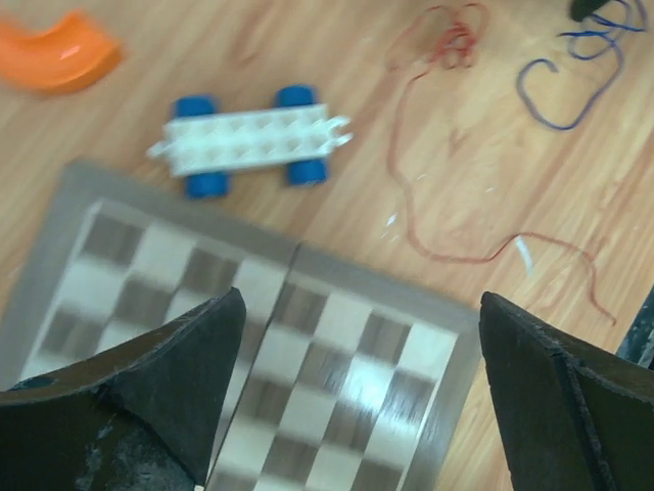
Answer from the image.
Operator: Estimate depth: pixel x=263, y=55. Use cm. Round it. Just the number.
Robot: 31
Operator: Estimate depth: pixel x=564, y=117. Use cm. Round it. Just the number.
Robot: 33
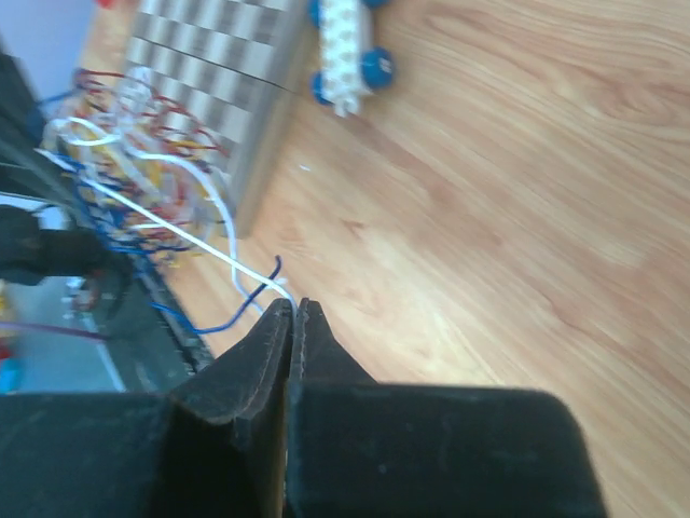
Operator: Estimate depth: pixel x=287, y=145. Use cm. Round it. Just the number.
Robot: 41
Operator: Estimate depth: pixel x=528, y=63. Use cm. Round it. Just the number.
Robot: 29
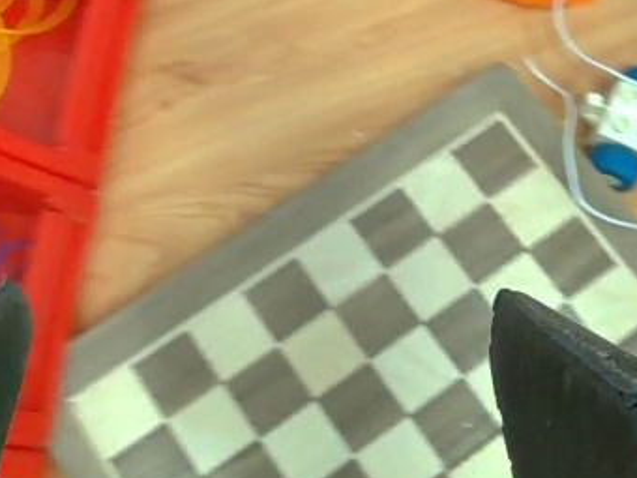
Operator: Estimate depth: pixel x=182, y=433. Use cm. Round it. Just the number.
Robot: 37
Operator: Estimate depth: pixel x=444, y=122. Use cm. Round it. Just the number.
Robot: 41
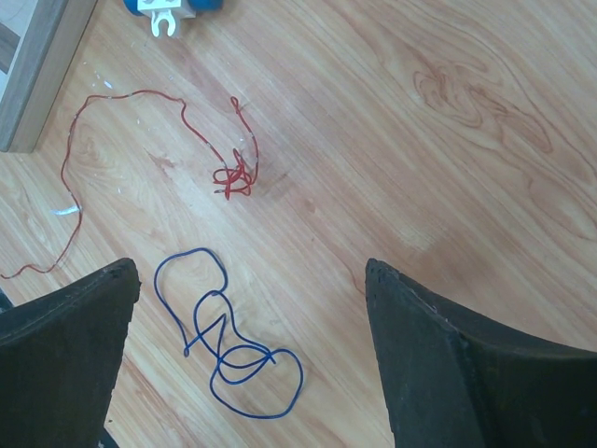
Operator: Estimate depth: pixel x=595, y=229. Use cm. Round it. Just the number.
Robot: 22
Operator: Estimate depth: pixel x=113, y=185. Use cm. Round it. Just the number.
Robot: 29
